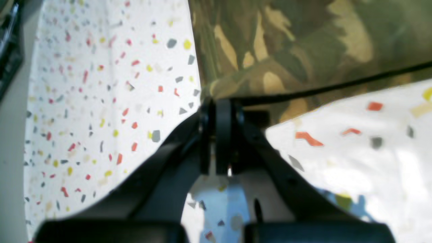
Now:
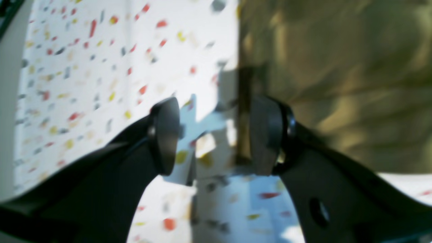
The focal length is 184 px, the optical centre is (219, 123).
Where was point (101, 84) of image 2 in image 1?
[93, 116]
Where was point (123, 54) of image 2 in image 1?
[108, 89]
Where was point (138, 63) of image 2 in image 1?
[120, 93]
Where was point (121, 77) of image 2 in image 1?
[108, 106]
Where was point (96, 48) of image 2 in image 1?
[87, 90]
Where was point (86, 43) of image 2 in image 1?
[80, 88]
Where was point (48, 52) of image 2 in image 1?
[50, 101]
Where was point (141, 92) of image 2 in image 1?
[124, 113]
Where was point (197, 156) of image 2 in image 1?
hidden
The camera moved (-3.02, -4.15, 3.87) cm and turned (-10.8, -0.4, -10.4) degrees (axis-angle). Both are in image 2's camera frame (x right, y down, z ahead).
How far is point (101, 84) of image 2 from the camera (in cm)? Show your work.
In image 1: (93, 116)
Lens distortion: small
With the camera's turn undone = (93, 116) rotated by (10.8, 0.4, 10.4) degrees = (97, 57)
Parallax in y = 57 - 84 = -27 px
Pixels from centre = 57 - 123 = -66 px
Depth = (focal length · move down - pixels from centre · move ahead) / parallax = (184 · (-4.15) - (-66) · 3.87) / (-27) = (-763.6 - (-255.42)) / (-27) = -508.18 / (-27) = 18.8 cm
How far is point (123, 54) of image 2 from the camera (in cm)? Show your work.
In image 1: (108, 89)
Lens distortion: small
With the camera's turn undone = (108, 89) rotated by (10.8, 0.4, 10.4) degrees = (114, 31)
Parallax in y = 31 - 54 = -23 px
Pixels from centre = 31 - 123 = -92 px
Depth = (focal length · move down - pixels from centre · move ahead) / parallax = (184 · (-4.15) - (-92) · 3.87) / (-23) = (-763.6 - (-356.04)) / (-23) = -407.56 / (-23) = 17.7 cm
